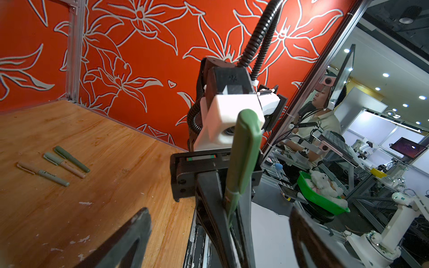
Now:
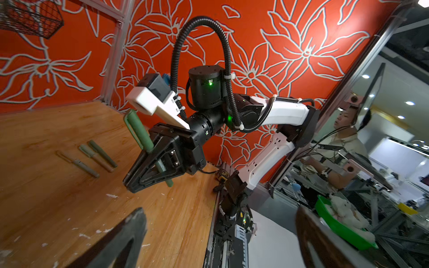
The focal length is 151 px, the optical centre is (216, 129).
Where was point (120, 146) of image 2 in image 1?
[93, 148]
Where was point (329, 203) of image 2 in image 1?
[309, 177]
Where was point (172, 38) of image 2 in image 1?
[138, 23]
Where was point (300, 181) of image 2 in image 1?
[283, 160]
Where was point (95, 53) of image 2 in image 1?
[48, 46]
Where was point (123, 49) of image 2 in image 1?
[84, 39]
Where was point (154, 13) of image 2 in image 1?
out of view
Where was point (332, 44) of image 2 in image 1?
[307, 24]
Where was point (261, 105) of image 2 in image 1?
moved
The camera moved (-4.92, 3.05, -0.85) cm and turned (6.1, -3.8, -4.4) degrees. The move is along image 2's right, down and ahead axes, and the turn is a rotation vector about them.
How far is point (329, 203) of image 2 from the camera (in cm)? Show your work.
Same point in image 1: (309, 177)
Lens distortion: small, but non-square pixels can throw off triangulation
Depth by eye ≈ 119.3 cm
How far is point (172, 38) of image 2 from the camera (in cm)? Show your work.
Same point in image 1: (138, 23)
Lens distortion: small, but non-square pixels can throw off triangulation
Depth by eye ≈ 70.3 cm
